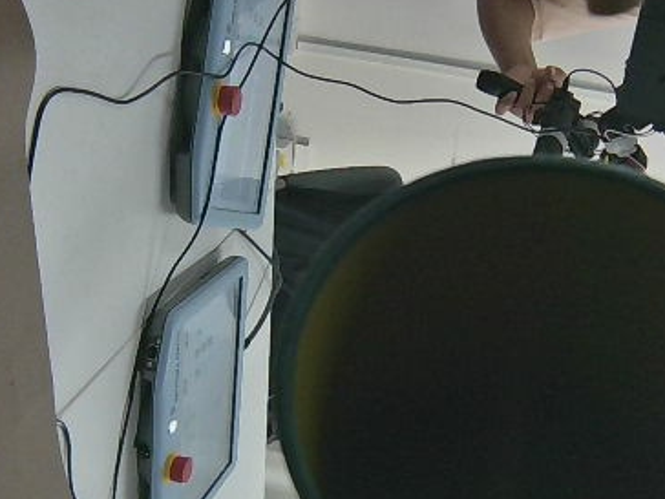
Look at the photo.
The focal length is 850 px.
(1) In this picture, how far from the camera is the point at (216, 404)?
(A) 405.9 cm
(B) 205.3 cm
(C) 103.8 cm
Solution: C
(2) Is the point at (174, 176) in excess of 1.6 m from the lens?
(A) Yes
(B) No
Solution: B
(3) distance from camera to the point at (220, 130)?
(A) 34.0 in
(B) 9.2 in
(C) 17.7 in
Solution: A
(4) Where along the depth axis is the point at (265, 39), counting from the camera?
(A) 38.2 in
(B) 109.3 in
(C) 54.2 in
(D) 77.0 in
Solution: A
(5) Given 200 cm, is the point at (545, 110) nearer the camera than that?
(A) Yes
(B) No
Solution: A
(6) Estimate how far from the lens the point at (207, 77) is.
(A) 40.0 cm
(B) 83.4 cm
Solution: B
